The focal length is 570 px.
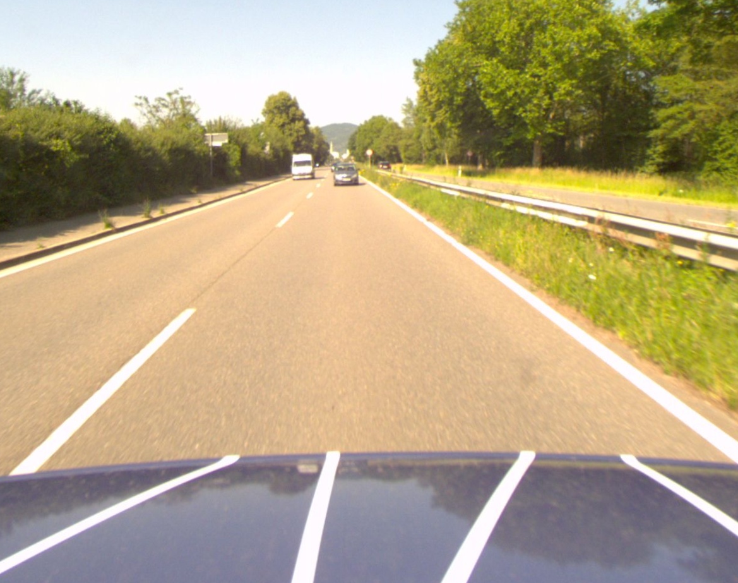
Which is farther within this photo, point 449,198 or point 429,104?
point 429,104

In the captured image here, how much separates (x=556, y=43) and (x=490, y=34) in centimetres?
562

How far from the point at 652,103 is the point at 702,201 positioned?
28542mm

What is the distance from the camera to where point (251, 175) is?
50.1 metres

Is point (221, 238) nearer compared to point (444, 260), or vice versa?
point (444, 260)

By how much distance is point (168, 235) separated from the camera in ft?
45.6

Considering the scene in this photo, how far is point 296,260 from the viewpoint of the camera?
32.2 feet

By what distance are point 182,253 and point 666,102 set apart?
155 feet

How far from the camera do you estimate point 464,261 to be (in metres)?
9.32

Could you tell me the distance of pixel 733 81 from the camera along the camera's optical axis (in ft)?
116

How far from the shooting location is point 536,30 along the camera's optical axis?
42.2 meters

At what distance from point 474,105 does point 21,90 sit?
4162cm

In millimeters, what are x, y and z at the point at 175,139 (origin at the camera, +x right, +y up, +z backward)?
(-9693, 7478, -27264)

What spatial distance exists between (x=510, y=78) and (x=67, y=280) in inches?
1678

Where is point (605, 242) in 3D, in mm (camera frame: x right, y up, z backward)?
(2690, 602, -6815)

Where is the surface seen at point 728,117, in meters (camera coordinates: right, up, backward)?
(25.11, 12.20, -40.22)

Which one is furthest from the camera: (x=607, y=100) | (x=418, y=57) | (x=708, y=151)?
(x=418, y=57)

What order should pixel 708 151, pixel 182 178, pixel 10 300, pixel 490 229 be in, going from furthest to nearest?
1. pixel 708 151
2. pixel 182 178
3. pixel 490 229
4. pixel 10 300

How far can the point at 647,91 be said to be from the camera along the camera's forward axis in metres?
45.8

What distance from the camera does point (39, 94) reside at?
1706 centimetres

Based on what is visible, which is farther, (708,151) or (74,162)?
(708,151)

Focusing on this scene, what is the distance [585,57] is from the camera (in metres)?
47.0

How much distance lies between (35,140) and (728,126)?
130 ft
